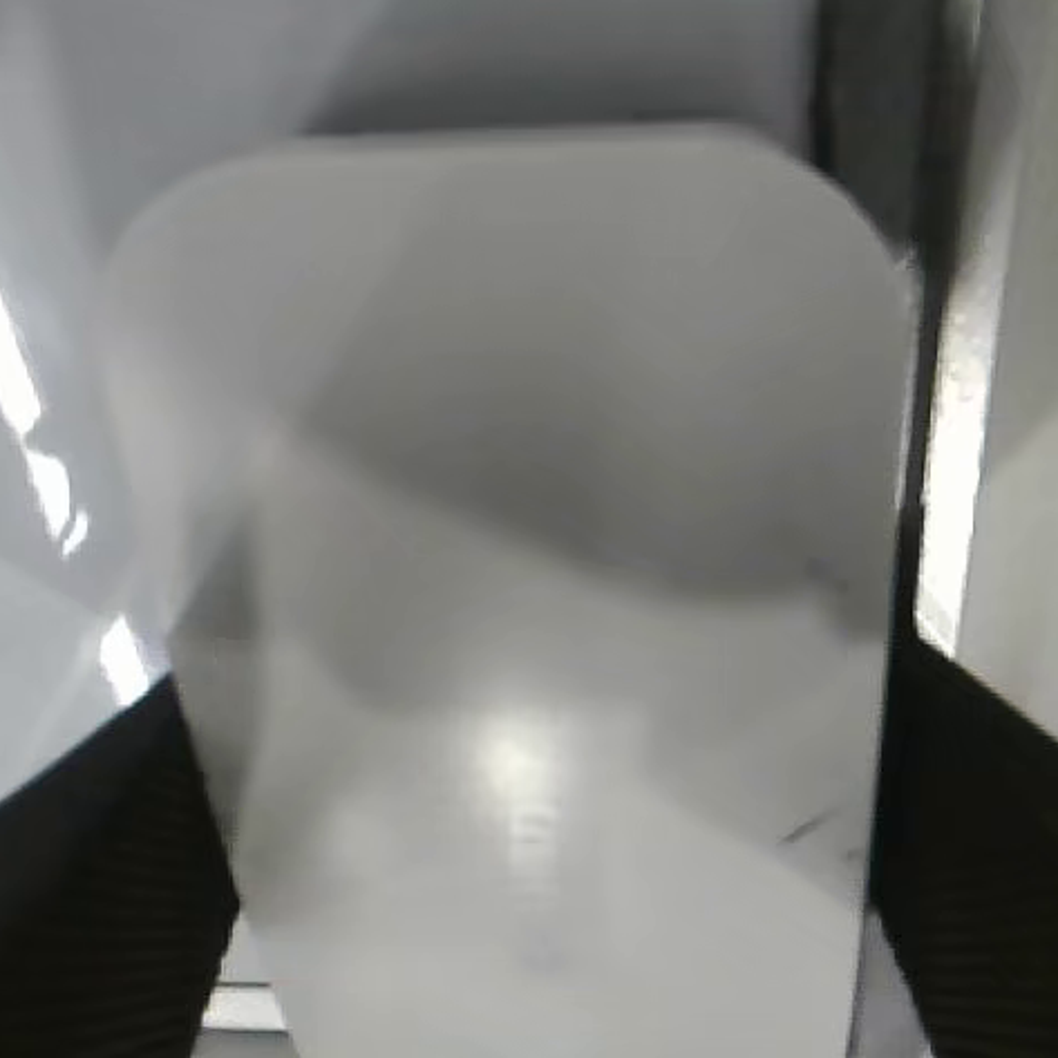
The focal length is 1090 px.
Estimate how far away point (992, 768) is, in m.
0.089
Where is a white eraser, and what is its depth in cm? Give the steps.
Position in the image: (542, 432)
Endpoints: (164, 591), (886, 591)
Apparent size = 886 − 164 = 722 px
Physical size ≈ 6.2 cm
Distance = focal length × physical size ÷ apparent size = 1090 × 6.2 ÷ 722 = 9.4 cm
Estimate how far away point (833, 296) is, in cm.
8.3
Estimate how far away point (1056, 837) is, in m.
0.079
